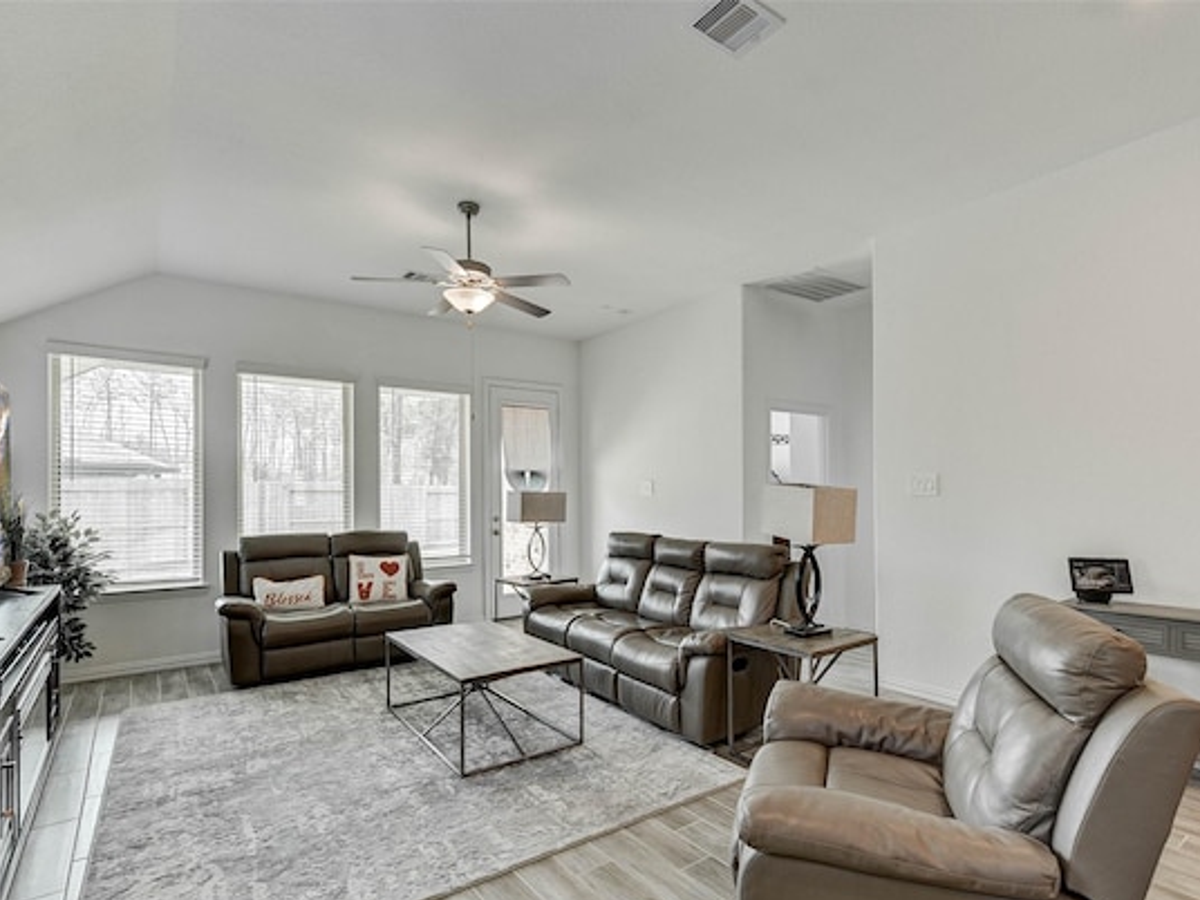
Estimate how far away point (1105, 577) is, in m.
3.270
